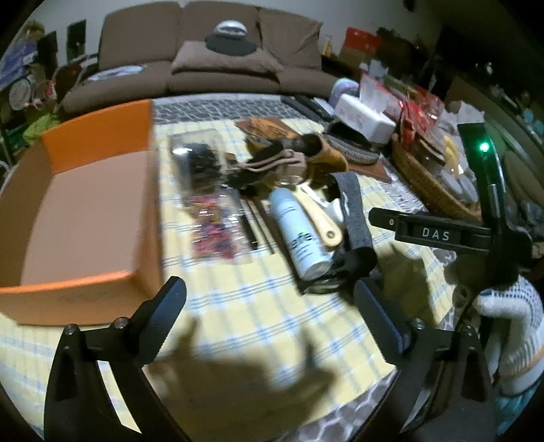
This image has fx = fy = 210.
Question: If a crop mistakenly cut the grey felt strap at pixel x=355, y=211 out of the photo, which half was kept, left or right?
Answer: left

Question: Should a centred tool travel towards or away from the right side of the frame to grab the grey felt strap at pixel x=355, y=211?
Answer: towards

